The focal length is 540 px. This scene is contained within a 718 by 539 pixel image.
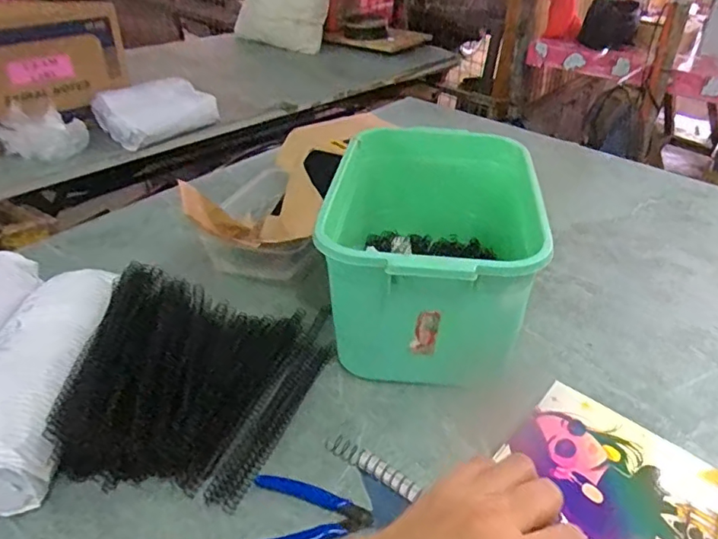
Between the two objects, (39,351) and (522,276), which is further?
(39,351)

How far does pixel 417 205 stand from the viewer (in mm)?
811

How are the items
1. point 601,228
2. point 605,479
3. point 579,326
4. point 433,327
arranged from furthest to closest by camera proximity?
point 601,228
point 579,326
point 433,327
point 605,479

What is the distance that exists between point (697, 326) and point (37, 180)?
1.514 m

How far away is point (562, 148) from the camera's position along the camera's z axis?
45.83 inches

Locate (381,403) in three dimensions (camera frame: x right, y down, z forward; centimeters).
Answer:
(2.6, 14.7, 60.0)

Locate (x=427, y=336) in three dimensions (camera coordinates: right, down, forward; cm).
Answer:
(7.4, 7.1, 57.0)

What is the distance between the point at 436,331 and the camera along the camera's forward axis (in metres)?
0.561

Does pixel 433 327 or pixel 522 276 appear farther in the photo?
pixel 433 327

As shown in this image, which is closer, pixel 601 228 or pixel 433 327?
pixel 433 327

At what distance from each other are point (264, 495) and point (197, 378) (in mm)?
146

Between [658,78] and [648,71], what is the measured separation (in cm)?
4.7

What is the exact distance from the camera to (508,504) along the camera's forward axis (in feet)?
0.846

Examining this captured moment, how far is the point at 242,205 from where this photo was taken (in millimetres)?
879

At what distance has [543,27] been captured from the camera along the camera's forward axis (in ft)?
7.168

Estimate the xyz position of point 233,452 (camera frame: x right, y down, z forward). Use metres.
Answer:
(-0.121, 0.180, 0.560)

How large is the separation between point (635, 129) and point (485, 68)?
0.832 meters

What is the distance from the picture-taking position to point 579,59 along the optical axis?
205.9 cm

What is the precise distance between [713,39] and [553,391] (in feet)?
7.258

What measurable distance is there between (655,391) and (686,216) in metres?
0.478

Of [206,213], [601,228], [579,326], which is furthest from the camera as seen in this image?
[601,228]

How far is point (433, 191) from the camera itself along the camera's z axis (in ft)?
2.595

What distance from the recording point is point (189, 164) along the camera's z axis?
5.769 feet
